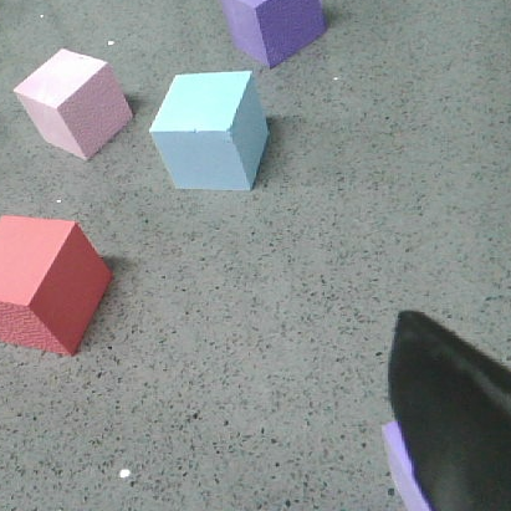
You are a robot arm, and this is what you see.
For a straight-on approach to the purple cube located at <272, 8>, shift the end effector 6.8 cm right and 4.1 cm up.
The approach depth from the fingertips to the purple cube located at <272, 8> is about 41.1 cm.
